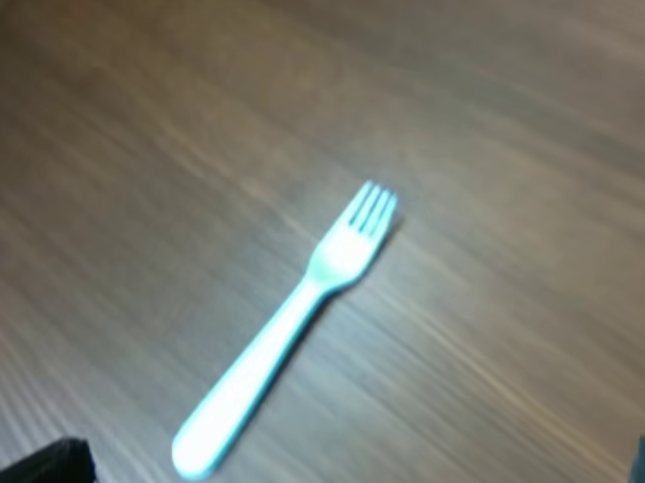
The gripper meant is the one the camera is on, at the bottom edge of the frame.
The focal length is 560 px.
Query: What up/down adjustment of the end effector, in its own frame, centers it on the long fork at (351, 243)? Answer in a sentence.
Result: The up/down move of the end effector in its own frame that lines it up with the long fork at (351, 243) is 1.5 inches down.
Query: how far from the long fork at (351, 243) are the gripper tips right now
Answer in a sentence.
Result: The distance from the fingertips to the long fork at (351, 243) is 7.4 inches.
